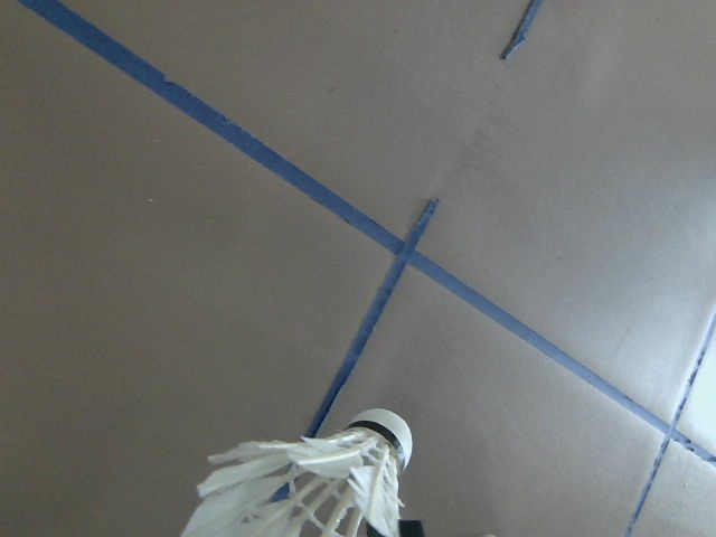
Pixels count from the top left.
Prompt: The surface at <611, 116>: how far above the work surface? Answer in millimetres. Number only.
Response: 0

